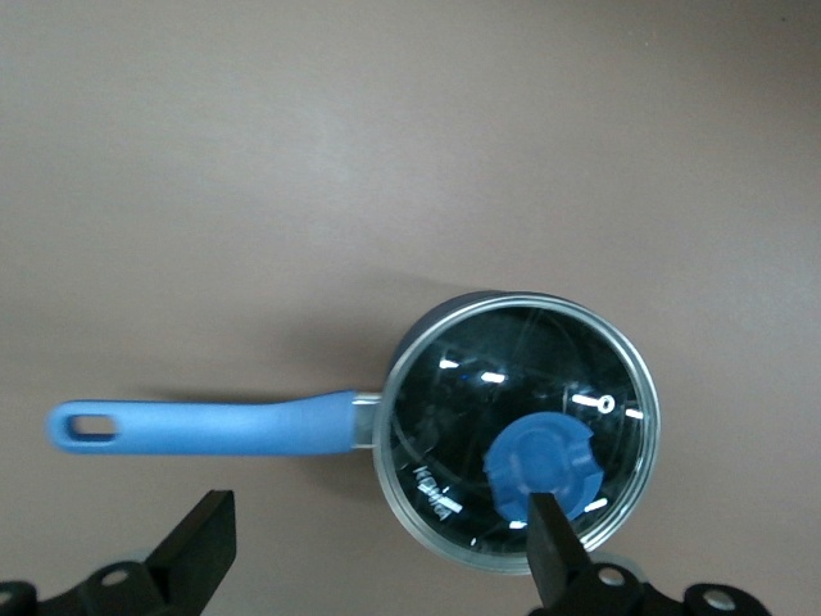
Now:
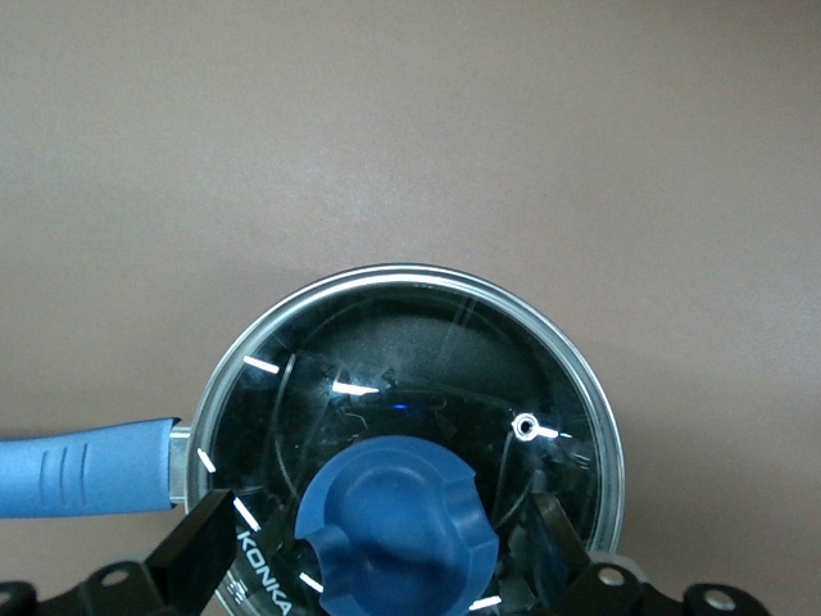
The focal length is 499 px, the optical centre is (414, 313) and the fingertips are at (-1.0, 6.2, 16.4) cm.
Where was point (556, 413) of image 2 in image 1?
[625, 393]
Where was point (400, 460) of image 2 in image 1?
[545, 425]
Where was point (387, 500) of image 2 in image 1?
[535, 449]
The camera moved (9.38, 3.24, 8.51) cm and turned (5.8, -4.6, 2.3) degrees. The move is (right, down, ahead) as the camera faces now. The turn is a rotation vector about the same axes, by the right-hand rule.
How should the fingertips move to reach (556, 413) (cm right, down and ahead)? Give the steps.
In image 1: (625, 393)
Lens distortion: small
With the camera's turn undone = (625, 393) rotated by (-5.8, 4.6, -2.3) degrees = (684, 440)
Parallax in x = 684 - 556 = 128 px
Pixels from centre = 684 - 414 = 270 px
Depth = (focal length * move right - pixels from centre * move ahead) / parallax = (499 * 9.38 - 270 * 8.51) / 128 = (4680.62 - 2297.7) / 128 = 2382.92 / 128 = 18.6 cm
Right of the camera = (x - centre x) * depth / focal length = (556 - 414) * 18.6 / 499 = 5.3 cm
Down from the camera = (y - centre y) * depth / focal length = (413 - 313) * 18.6 / 499 = 3.7 cm
Offset = (right, down, depth) - fingertips = (5.3, 3.7, 18.6) - (-1.0, 6.2, 16.4) = (6.3, -2.5, 2.2) cm
Between the fingers? no
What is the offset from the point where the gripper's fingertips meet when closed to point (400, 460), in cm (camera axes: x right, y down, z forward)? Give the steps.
In image 1: (545, 425)
Lens distortion: small
With the camera's turn undone = (545, 425) rotated by (-5.8, 4.6, -2.3) degrees = (599, 477)
Parallax in x = 599 - 400 = 199 px
Pixels from centre = 599 - 414 = 185 px
Depth = (focal length * move right - pixels from centre * move ahead) / parallax = (499 * 9.38 - 185 * 8.51) / 199 = (4680.62 - 1574.35) / 199 = 3106.27 / 199 = 15.6 cm
Right of the camera = (x - centre x) * depth / focal length = (400 - 414) * 15.6 / 499 = -0.4 cm
Down from the camera = (y - centre y) * depth / focal length = (460 - 313) * 15.6 / 499 = 4.6 cm
Offset = (right, down, depth) - fingertips = (-0.4, 4.6, 15.6) - (-1.0, 6.2, 16.4) = (0.6, -1.6, -0.8) cm
Between the fingers? maybe
